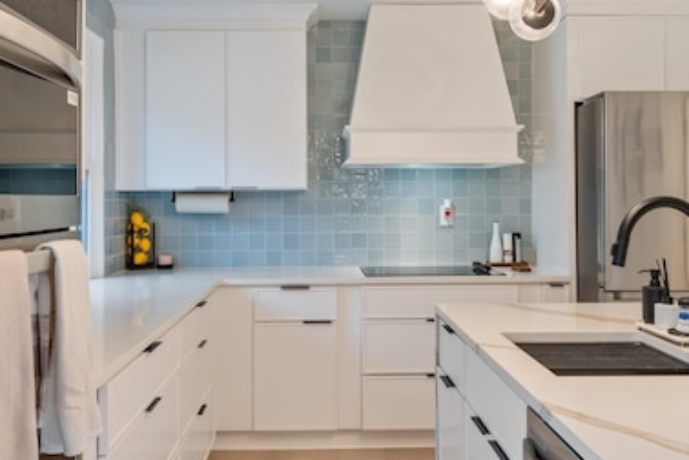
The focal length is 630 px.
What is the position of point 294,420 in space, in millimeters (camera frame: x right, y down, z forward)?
(-261, 977, 3308)

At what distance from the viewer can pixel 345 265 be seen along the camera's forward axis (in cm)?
385

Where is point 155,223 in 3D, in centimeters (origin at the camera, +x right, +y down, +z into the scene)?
(-114, -4, 376)

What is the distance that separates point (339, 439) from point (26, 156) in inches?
107

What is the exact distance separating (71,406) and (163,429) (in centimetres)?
117

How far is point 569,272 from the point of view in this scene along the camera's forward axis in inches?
131

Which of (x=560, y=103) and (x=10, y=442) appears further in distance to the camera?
(x=560, y=103)

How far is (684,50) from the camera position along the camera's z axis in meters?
3.34

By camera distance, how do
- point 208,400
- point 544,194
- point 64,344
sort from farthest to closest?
point 544,194 → point 208,400 → point 64,344

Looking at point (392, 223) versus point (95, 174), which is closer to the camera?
point (95, 174)

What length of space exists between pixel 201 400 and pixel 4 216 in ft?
6.80

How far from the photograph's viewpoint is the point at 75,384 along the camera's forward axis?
1030mm

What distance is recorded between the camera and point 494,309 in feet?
7.06

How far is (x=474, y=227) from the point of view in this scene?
388 cm

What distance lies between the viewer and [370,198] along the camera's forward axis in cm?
386

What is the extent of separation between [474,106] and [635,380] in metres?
2.34

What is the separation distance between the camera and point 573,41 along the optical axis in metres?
3.31

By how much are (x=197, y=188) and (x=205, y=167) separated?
0.46 ft

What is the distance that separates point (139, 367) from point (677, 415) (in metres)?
1.36

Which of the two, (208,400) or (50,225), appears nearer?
(50,225)

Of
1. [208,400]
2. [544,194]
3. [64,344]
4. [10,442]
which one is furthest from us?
[544,194]

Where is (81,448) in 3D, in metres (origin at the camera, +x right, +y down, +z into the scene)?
(-0.42, 0.35, 1.02)

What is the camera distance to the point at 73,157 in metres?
1.22
